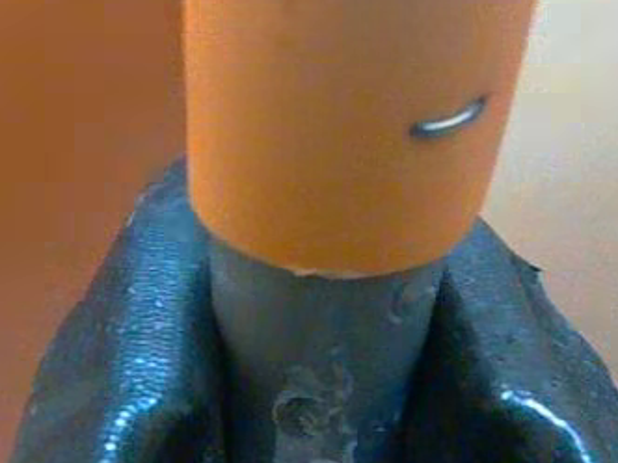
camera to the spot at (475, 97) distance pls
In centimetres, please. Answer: Seen from the camera, the spot at (475, 97) lies at a depth of 6 cm.
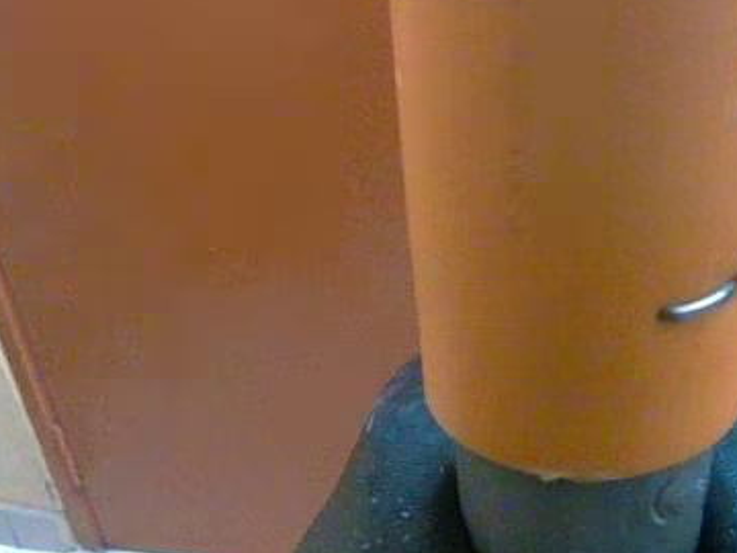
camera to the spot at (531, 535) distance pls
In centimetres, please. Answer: Seen from the camera, the spot at (531, 535) lies at a depth of 6 cm.
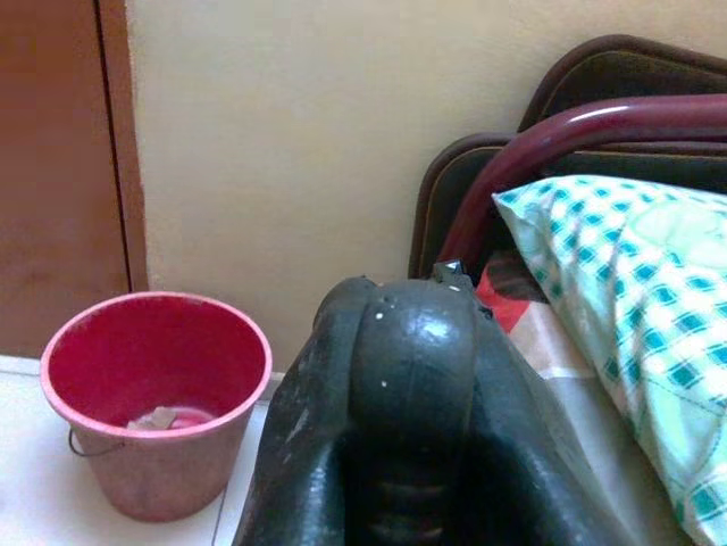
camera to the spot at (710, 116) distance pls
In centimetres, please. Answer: Seen from the camera, the spot at (710, 116) lies at a depth of 51 cm.
